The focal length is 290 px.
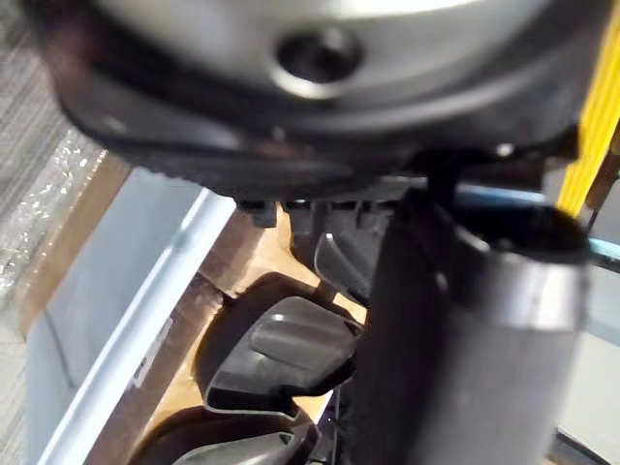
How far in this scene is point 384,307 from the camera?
0.06 m

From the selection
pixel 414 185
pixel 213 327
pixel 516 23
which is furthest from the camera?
pixel 213 327

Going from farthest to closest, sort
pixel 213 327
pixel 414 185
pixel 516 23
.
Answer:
pixel 213 327 > pixel 414 185 > pixel 516 23

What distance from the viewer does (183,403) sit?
309mm

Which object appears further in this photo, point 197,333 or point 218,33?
point 197,333

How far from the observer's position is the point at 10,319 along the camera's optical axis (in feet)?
2.07

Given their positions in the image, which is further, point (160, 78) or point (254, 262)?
point (254, 262)

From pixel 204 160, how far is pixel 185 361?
0.31 metres

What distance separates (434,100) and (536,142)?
0.072 ft

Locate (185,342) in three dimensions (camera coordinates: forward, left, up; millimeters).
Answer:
(302, 144, -99)

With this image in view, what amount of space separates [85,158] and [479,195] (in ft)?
2.51

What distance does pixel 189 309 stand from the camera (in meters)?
0.30

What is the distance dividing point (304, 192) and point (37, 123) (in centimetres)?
76.2

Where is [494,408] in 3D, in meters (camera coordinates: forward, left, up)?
(0.046, -0.027, -0.026)

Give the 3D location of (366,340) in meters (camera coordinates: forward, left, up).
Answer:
(0.066, -0.010, -0.021)

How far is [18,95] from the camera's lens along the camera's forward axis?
516mm

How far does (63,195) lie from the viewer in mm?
607

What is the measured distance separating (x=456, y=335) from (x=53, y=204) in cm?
82.5

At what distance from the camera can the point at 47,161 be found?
22.93 inches

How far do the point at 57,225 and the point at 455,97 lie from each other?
77.9 centimetres

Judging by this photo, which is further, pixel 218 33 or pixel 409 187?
pixel 409 187

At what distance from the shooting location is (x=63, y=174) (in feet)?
1.98

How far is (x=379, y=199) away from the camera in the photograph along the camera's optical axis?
8.6 cm
